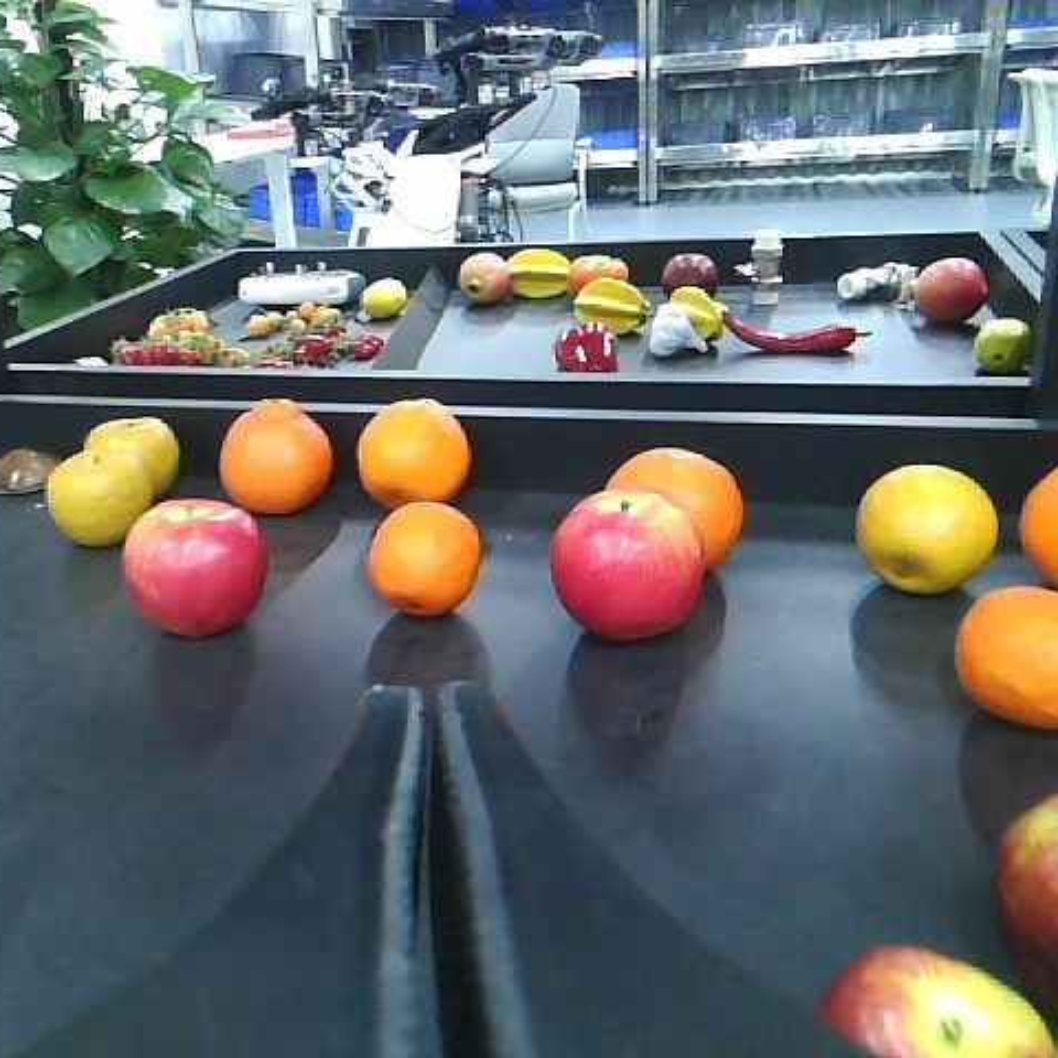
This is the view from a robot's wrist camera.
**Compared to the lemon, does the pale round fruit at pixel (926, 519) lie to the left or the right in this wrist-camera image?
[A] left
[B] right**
[B] right

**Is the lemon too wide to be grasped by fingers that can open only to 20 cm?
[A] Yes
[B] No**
[B] No

